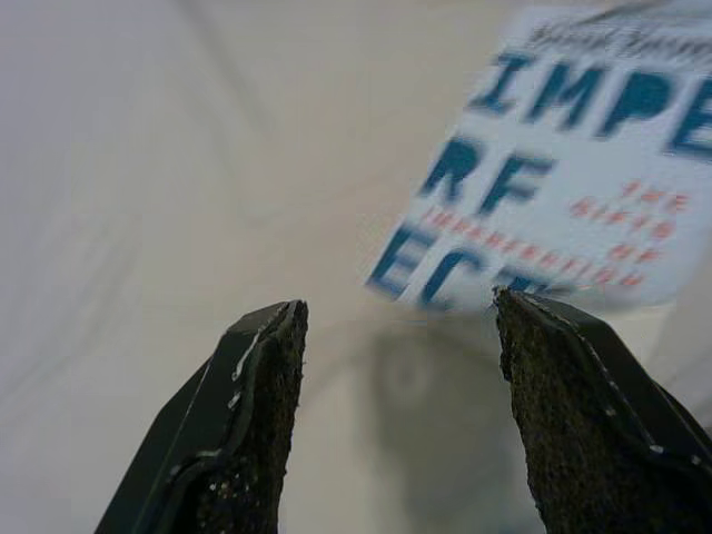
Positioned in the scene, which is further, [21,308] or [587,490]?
[21,308]

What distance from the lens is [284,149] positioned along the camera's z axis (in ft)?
1.02

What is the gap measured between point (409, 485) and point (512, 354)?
0.16 meters

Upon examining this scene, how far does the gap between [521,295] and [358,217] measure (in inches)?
7.39

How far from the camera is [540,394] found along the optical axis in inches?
3.27

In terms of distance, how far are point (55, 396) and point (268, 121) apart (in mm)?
250

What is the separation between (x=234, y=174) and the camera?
1.049ft

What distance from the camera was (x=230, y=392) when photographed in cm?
6.7

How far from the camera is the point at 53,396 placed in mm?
327

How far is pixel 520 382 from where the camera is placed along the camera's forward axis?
9.5cm

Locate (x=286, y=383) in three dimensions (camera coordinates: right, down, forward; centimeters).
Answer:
(-1.5, 2.3, 9.1)

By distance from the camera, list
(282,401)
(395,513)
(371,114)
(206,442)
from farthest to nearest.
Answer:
(371,114), (395,513), (282,401), (206,442)

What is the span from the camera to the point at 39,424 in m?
0.33

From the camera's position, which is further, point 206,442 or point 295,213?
point 295,213

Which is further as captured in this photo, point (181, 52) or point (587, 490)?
point (181, 52)

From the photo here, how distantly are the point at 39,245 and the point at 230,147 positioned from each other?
0.18 metres

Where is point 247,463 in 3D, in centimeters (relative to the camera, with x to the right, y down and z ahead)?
(-1.7, 2.9, 6.8)

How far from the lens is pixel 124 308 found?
326 millimetres

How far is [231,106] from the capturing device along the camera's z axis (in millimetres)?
335

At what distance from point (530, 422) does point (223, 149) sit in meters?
0.30

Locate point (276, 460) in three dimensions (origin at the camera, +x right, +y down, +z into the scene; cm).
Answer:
(-1.5, 3.4, 8.1)

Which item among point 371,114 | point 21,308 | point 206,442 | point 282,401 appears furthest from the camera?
point 21,308

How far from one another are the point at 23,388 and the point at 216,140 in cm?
23.3
